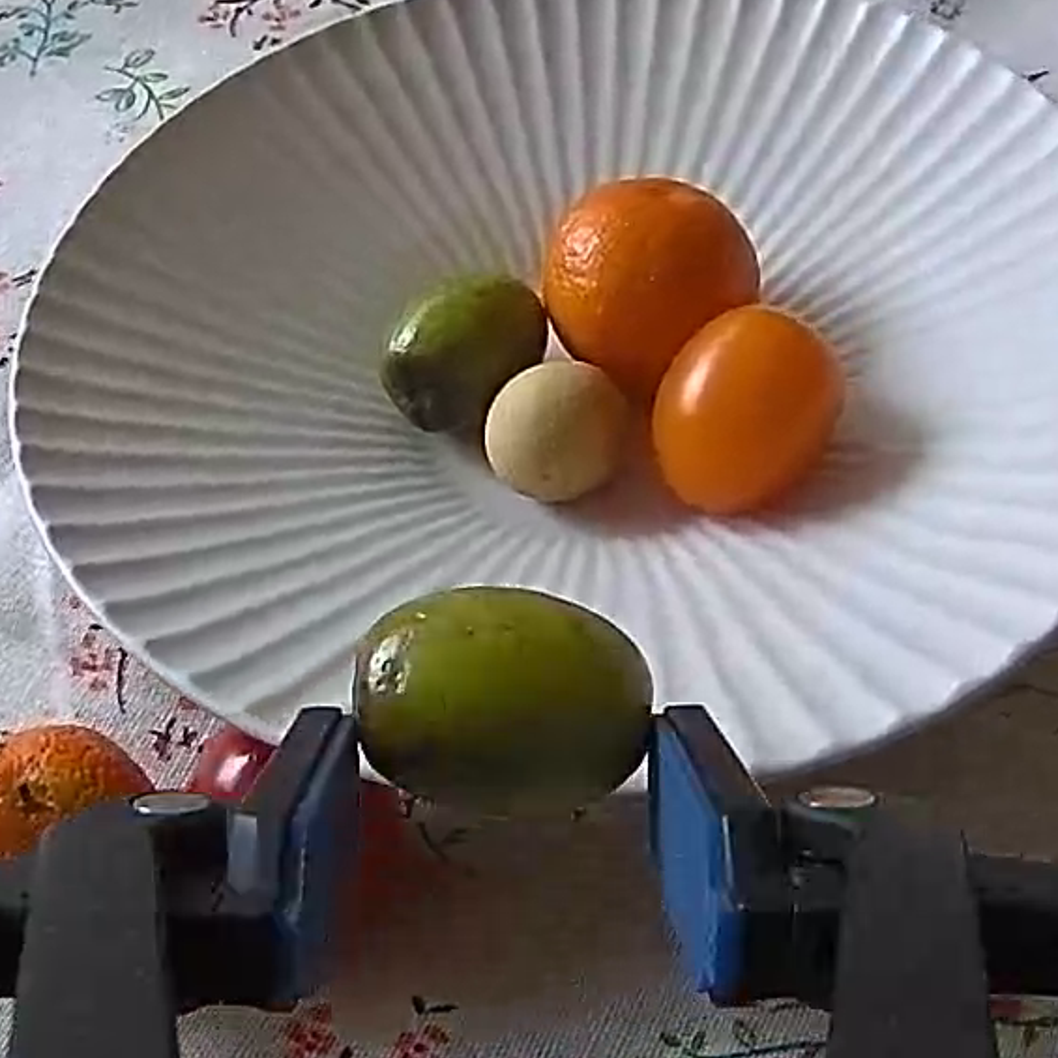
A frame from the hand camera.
Point to a green fruit.
=> <504, 701>
